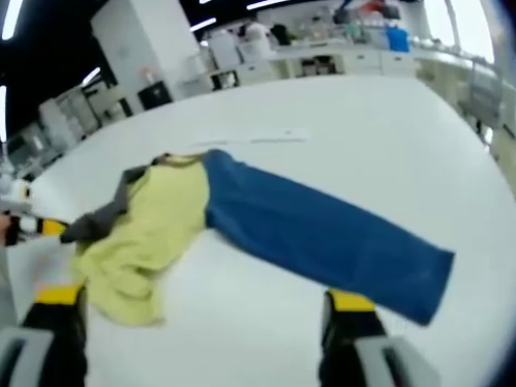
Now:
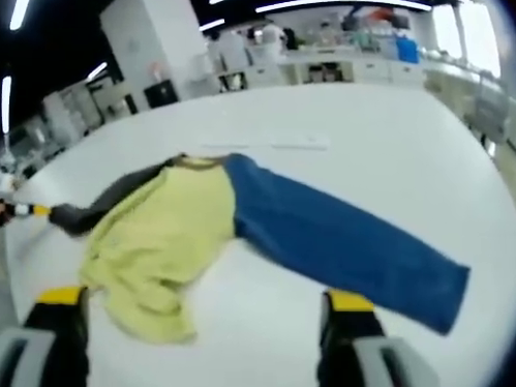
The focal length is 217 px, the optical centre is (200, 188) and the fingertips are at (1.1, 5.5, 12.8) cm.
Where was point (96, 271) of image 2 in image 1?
[82, 264]
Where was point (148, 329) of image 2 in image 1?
[123, 313]
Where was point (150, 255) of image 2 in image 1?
[128, 247]
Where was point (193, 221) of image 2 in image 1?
[169, 215]
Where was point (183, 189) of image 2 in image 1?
[163, 186]
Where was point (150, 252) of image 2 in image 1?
[128, 245]
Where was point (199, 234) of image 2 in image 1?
[172, 226]
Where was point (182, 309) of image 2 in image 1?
[152, 295]
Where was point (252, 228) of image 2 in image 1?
[223, 219]
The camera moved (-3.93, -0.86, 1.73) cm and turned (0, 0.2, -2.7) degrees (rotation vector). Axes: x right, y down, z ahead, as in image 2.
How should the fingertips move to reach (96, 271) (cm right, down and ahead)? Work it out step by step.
Match in image 1: (82, 264)
Lens distortion: too large to triangulate
Depth ~ 25.8 cm
Right of the camera ~ -14.2 cm
Down from the camera ~ 11.4 cm
From the fingertips = (right, down, depth) - fingertips = (-14.2, 11.4, 25.8) - (1.1, 5.5, 12.8) = (-15.3, 5.9, 13.0) cm
Is that point where the fingertips would close? no
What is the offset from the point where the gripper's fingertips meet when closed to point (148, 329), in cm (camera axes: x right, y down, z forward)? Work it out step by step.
Match in image 1: (123, 313)
Lens distortion: too large to triangulate
Depth ~ 18.8 cm
Right of the camera ~ -5.4 cm
Down from the camera ~ 14.7 cm
From the fingertips = (right, down, depth) - fingertips = (-5.4, 14.7, 18.8) - (1.1, 5.5, 12.8) = (-6.5, 9.2, 6.0) cm
Is that point where the fingertips would close? no
